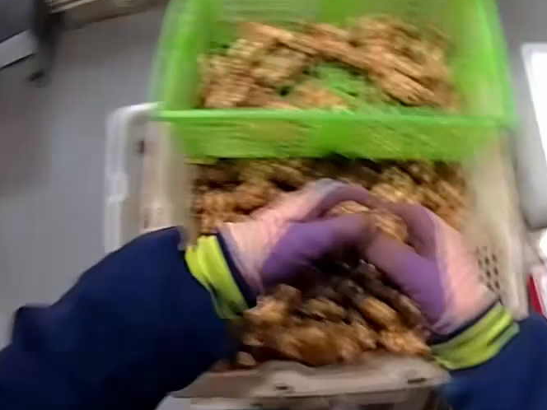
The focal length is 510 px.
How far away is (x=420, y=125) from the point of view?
533mm

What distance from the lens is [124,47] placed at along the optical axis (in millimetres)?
1556

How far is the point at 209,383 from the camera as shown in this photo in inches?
17.88

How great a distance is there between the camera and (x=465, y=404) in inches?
13.52

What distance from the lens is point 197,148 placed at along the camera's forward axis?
21.71 inches

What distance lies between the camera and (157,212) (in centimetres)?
48.2

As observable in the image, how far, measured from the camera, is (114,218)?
2.223 ft

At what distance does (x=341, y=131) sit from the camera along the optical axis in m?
0.532

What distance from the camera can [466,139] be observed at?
51.0 centimetres
